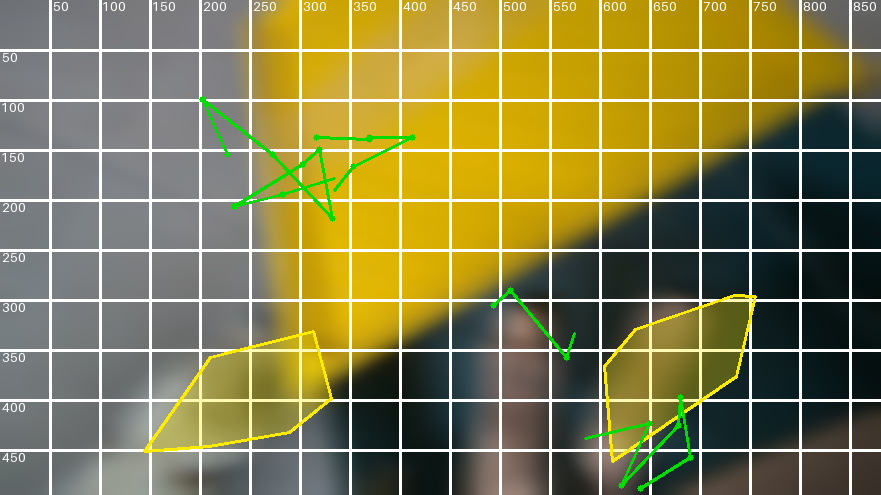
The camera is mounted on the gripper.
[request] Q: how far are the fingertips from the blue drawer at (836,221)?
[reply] Distance is 5.1 inches.
